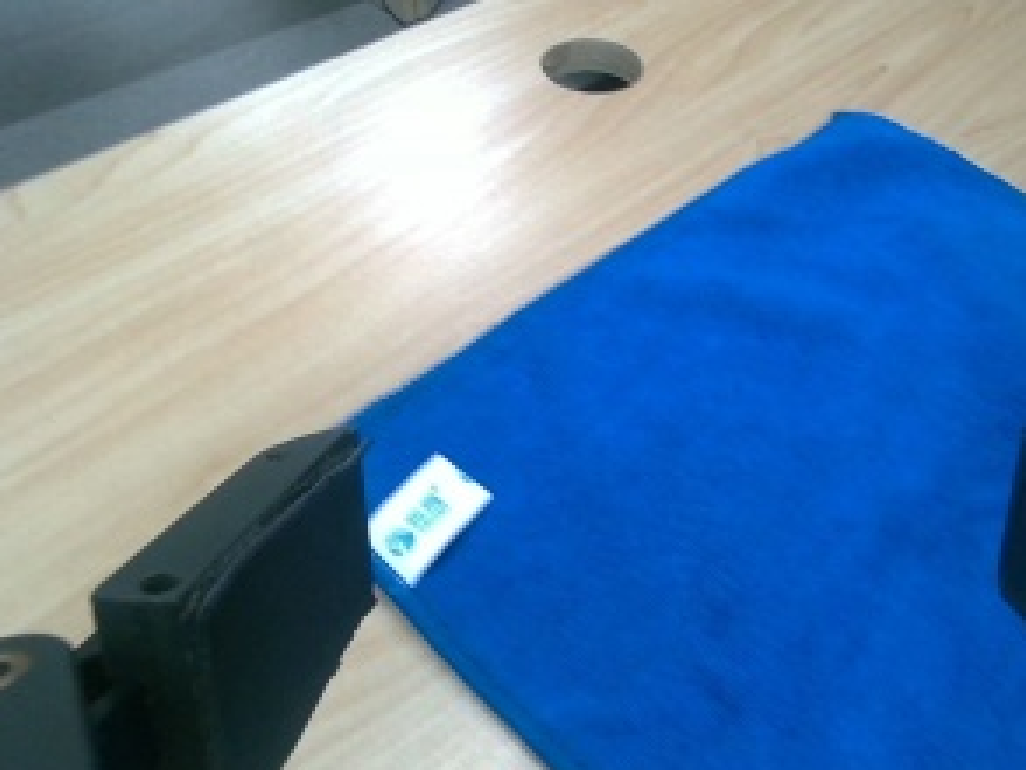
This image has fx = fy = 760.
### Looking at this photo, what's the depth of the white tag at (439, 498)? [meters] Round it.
about 0.22 m

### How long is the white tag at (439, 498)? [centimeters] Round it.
about 3 cm

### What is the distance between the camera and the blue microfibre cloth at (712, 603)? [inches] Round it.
about 8 in

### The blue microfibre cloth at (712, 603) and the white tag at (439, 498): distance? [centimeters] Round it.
about 8 cm

